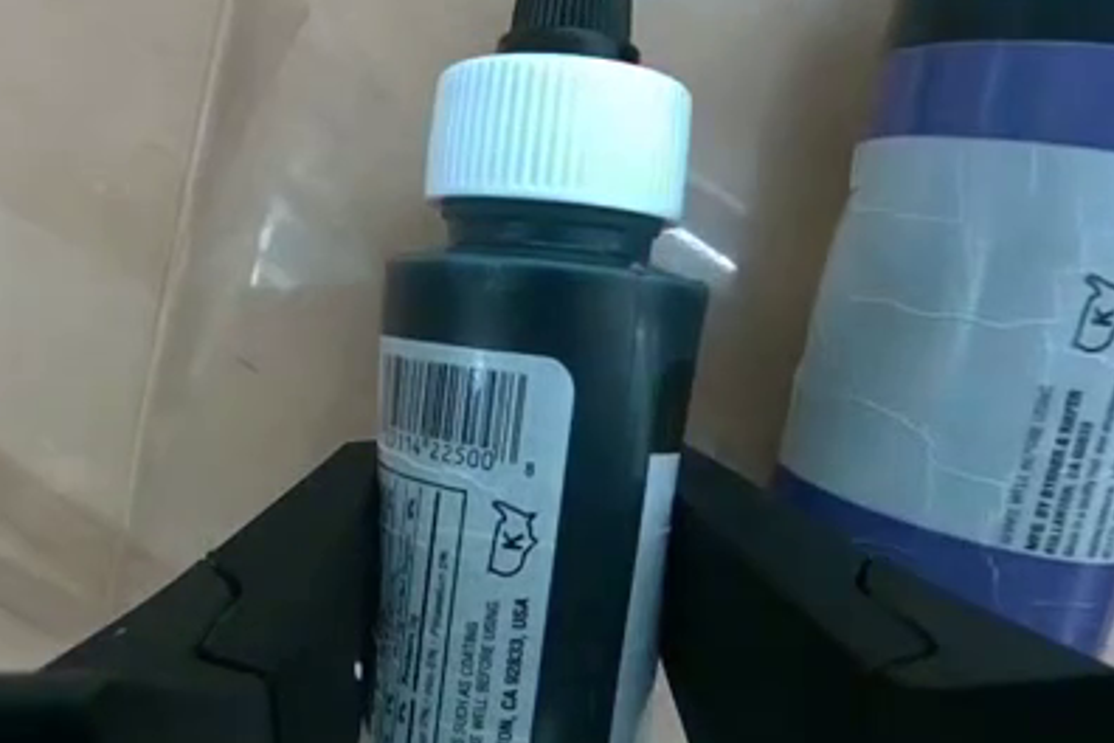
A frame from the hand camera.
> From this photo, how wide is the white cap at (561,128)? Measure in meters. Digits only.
0.013
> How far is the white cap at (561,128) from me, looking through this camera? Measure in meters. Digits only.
0.083
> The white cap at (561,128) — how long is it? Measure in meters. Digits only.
0.024
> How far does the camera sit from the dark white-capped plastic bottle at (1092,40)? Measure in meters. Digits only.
0.082
